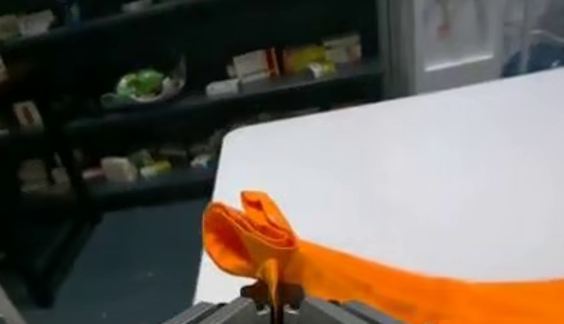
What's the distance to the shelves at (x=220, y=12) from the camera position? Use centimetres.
185.0 centimetres

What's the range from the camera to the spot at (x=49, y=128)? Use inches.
67.6 inches

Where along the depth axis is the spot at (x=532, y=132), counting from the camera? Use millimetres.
514 millimetres

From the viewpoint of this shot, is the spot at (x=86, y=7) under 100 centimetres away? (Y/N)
N

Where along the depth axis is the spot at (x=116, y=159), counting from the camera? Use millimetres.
1950 millimetres

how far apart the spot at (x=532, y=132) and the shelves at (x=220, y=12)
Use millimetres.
1554 millimetres

